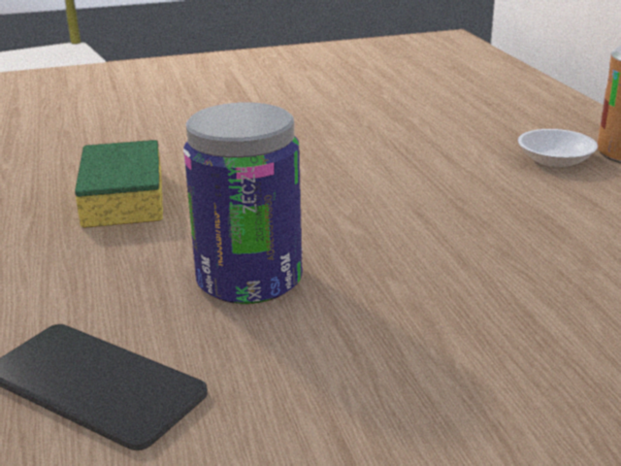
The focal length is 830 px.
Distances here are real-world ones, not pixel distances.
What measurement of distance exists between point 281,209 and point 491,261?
0.193 metres

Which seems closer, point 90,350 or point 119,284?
point 90,350

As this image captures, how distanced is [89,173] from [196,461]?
1.201ft

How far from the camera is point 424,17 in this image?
4.585 m

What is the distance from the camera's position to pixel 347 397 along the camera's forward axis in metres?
0.529

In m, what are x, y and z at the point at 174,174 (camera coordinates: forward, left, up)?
(0.852, 0.140, 0.060)

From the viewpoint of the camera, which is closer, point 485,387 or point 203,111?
point 485,387

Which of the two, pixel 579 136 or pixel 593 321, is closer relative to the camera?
pixel 593 321

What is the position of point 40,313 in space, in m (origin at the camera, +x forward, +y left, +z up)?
(0.623, 0.203, -0.060)

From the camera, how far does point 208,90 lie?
1096 millimetres

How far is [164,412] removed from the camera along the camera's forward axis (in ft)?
1.663

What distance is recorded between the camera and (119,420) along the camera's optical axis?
0.501 m

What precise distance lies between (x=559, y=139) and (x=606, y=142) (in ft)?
0.166

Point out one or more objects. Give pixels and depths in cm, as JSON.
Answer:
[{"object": "phone", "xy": [100, 385], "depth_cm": 53.1}, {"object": "bowl", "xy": [557, 147], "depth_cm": 88.5}]

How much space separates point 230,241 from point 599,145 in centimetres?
46.6

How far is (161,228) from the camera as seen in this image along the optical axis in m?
0.744

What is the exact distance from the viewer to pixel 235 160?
572 millimetres

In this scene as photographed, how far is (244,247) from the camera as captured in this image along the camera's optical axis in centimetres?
60.0
